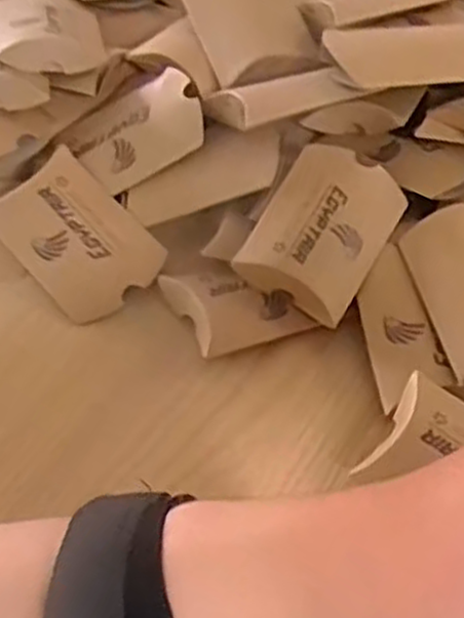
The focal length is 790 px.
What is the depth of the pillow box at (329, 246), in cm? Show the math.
Opposite edges: (351, 150), (267, 292)
True span ~ 7.9 cm
Apparent span = sqrt((351 - 267)**2 + (292 - 150)**2) = 165 px
Distance = focal length * true span / apparent span = 790 * 7.9 / 165 = 37.8 cm
